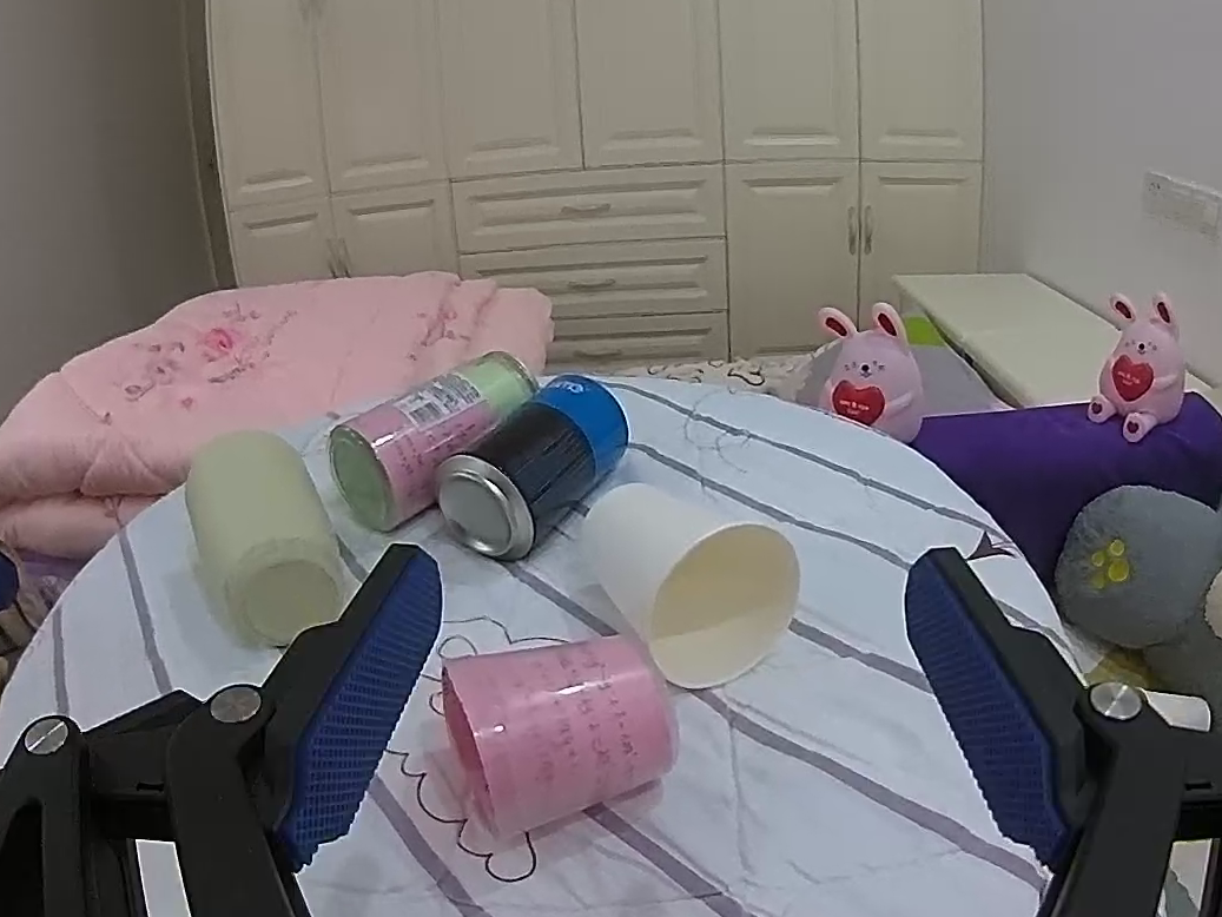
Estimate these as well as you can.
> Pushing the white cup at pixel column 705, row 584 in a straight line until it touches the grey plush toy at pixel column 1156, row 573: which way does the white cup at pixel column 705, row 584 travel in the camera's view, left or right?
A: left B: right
B
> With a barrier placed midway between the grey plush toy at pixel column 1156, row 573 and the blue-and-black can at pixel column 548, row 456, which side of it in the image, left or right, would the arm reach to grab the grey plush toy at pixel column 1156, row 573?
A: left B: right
B
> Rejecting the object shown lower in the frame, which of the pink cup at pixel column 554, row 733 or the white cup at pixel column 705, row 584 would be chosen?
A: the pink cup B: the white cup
B
